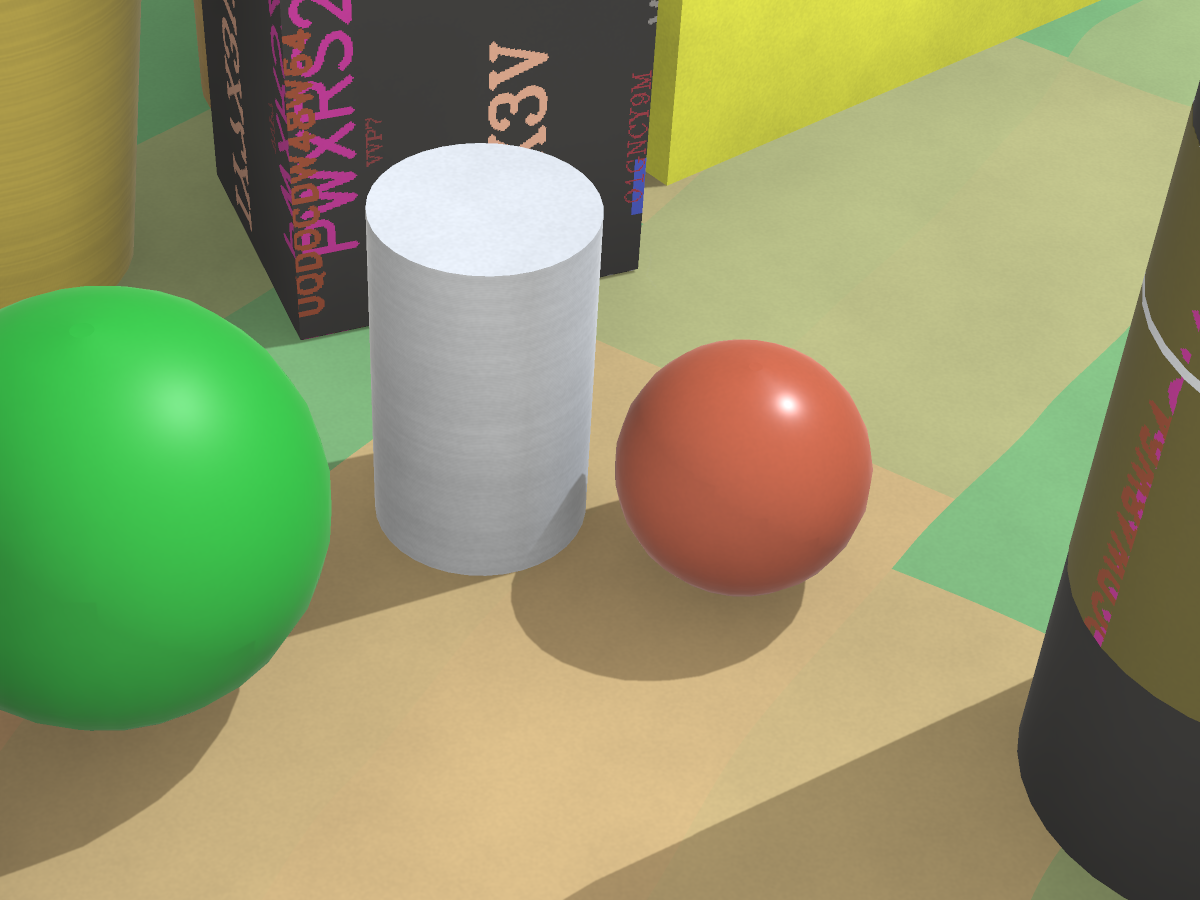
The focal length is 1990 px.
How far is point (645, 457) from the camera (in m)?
0.32
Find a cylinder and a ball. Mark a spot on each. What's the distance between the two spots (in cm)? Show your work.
Cylinder: pixel (482, 353), depth: about 30.9 cm
Ball: pixel (743, 467), depth: about 31.1 cm
Offset in the image plane: about 4.4 cm
Depth offset = 31.1 - 30.9 = 0.2 cm
Distance = sqrt(offset in the image plane^2 + depth offset^2) = sqrt(4.4^2 + 0.2^2) = 4.4 cm
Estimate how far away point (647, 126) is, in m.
0.39
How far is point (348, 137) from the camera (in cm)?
36.2
